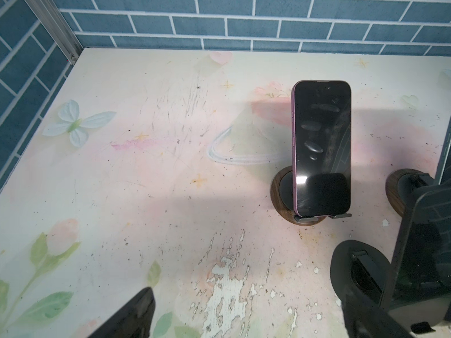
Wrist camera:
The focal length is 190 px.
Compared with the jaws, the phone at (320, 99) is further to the right in the image.
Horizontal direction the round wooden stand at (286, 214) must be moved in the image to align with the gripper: left.
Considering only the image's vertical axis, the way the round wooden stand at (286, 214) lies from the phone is down.
